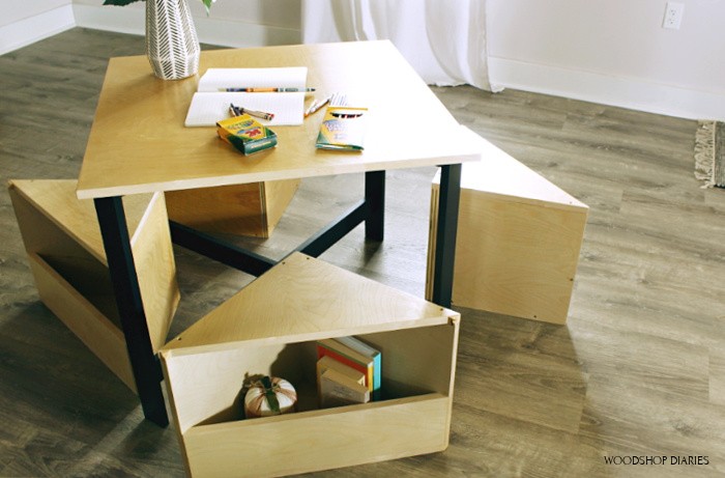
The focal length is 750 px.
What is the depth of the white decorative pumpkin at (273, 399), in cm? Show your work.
Opposite edges: (243, 397), (297, 396)
Real size ≈ 11.6 cm
Size in the image = √((297 - 243)² + (397 - 396)²) = 54 px
Depth = focal length × real size / size in the image = 750 × 11.6 / 54 = 161.1 cm
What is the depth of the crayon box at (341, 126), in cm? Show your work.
Opposite edges: (318, 130), (364, 130)
Real size ≈ 10.0 cm
Size in the image = 364 - 318 = 46 px
Depth = focal length × real size / size in the image = 750 × 10.0 / 46 = 163.0 cm
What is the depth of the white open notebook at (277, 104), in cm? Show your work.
Opposite edges: (191, 98), (305, 97)
Real size ≈ 27.1 cm
Size in the image = √((305 - 191)² + (98 - 97)²) = 114 px
Depth = focal length × real size / size in the image = 750 × 27.1 / 114 = 178.3 cm
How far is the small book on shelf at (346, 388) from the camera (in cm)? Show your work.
Opposite edges: (318, 390), (369, 391)
Real size ≈ 10.9 cm
Size in the image = √((369 - 318)² + (391 - 390)²) = 51 px
Depth = focal length × real size / size in the image = 750 × 10.9 / 51 = 160.3 cm
